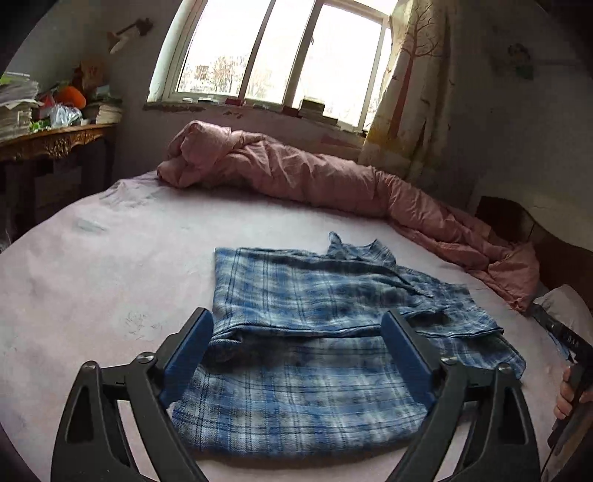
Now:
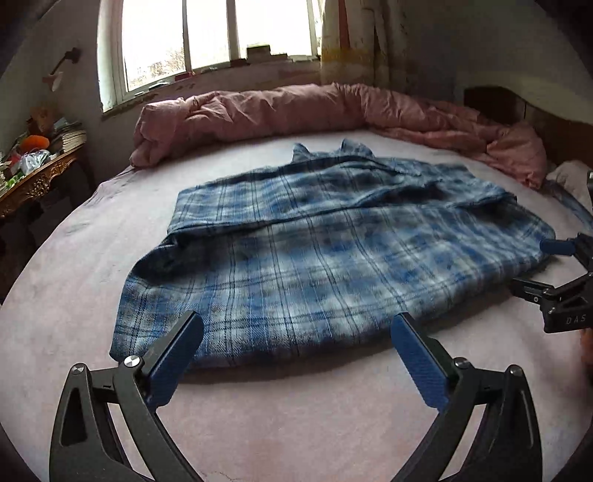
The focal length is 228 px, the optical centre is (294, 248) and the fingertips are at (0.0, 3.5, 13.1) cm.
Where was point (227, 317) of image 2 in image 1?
[296, 424]
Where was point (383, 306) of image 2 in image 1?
[401, 423]
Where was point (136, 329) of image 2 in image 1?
[201, 419]
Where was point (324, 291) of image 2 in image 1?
[362, 408]
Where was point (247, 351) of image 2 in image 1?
[314, 451]
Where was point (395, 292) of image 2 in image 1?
[409, 413]
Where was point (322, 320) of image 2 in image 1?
[364, 431]
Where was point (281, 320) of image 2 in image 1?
[337, 429]
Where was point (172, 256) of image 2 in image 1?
[231, 348]
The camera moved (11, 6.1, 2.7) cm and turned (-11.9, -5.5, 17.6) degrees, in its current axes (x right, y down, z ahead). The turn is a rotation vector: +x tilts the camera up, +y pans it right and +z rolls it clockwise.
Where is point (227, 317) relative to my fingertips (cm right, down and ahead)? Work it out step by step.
Match in image 1: (296, 424)
Lens distortion: too large to triangulate
Estimated depth ≈ 16.0 cm
Right of the camera ≈ -5.0 cm
Down from the camera ≈ 5.2 cm
From the fingertips = (right, down, depth) - fingertips = (-5.0, 5.2, 16.0) - (0.0, 3.5, 13.1) = (-5.0, 1.7, 2.9) cm
Between the fingers? no
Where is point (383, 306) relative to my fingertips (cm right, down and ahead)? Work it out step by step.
Match in image 1: (401, 423)
Lens distortion: too large to triangulate
Estimated depth ≈ 15.8 cm
Right of the camera ≈ 6.7 cm
Down from the camera ≈ 4.3 cm
From the fingertips = (right, down, depth) - fingertips = (6.7, 4.3, 15.8) - (0.0, 3.5, 13.1) = (6.7, 0.8, 2.7) cm
Between the fingers? no
